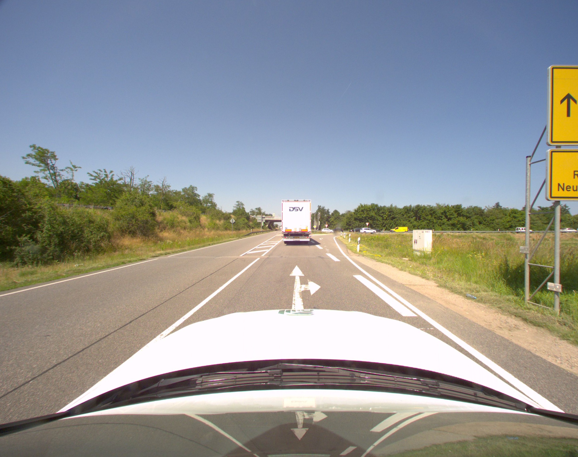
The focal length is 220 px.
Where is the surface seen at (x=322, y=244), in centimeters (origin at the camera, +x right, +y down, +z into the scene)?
(284, 159, 2066)

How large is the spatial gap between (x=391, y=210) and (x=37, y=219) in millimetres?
81815

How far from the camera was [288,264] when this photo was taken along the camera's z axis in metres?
9.02

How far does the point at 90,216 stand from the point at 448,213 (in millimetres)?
92702

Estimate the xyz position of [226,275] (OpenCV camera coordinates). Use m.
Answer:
(-2.17, 1.54, 7.05)

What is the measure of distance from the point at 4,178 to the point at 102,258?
17.4ft

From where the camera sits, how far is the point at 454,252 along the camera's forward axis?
1012cm

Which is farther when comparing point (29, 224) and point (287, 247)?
point (287, 247)

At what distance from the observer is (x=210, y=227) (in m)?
36.3

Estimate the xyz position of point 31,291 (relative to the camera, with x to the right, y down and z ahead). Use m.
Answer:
(-6.54, 1.58, 5.41)

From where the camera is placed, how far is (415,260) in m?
10.2

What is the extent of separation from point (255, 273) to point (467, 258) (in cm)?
885

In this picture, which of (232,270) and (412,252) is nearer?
(232,270)

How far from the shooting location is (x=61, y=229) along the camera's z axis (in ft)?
38.3

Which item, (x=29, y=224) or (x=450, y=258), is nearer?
(x=450, y=258)

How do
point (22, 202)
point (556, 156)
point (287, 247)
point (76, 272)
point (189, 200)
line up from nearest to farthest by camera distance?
point (556, 156) → point (76, 272) → point (22, 202) → point (287, 247) → point (189, 200)

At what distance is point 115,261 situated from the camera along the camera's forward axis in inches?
421

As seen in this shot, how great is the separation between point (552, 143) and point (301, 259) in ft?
27.4

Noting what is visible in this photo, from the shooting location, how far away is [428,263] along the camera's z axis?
9214mm

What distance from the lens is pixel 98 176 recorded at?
37.3 m

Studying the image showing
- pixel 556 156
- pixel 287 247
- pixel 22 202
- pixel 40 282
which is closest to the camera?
pixel 556 156

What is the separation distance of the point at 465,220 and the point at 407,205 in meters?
18.8

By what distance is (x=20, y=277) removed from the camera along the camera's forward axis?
7372mm
